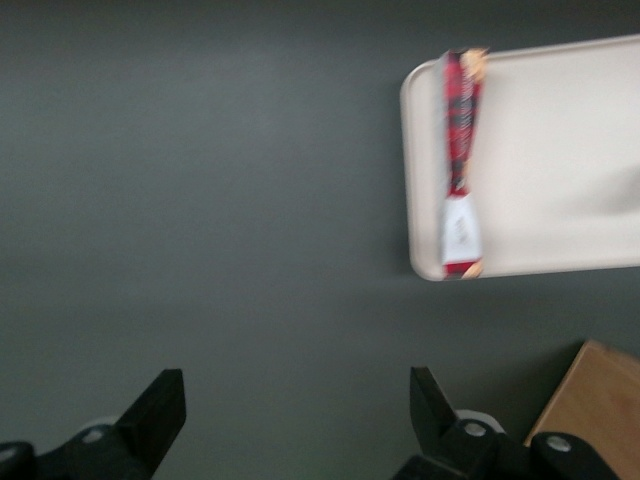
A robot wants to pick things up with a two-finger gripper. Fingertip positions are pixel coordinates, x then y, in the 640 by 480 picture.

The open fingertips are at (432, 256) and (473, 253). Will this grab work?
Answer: No

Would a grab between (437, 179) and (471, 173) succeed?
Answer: Yes

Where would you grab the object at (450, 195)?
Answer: [[436, 177], [471, 173]]

